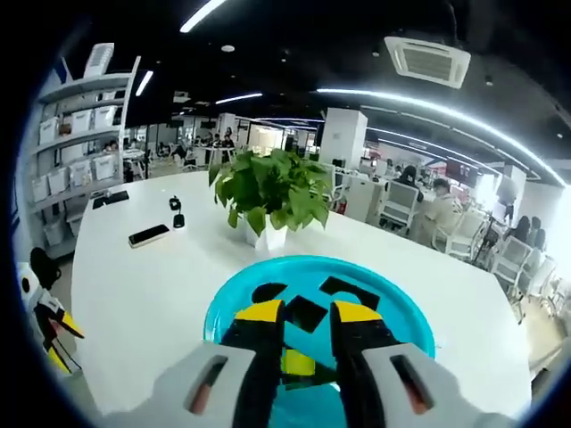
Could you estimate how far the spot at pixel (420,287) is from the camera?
About 0.48 m.

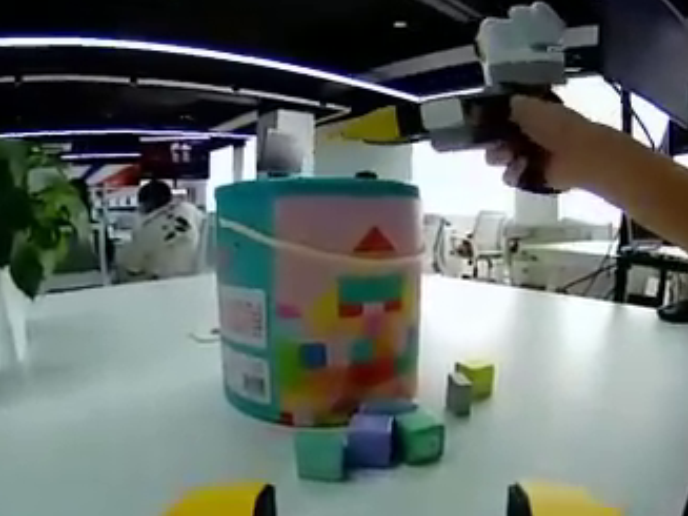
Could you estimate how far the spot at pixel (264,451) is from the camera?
About 0.31 m.

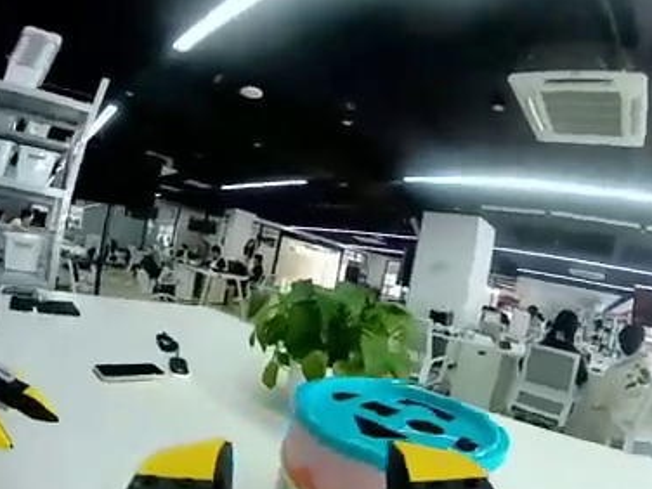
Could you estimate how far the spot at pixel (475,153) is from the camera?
About 3.46 m.

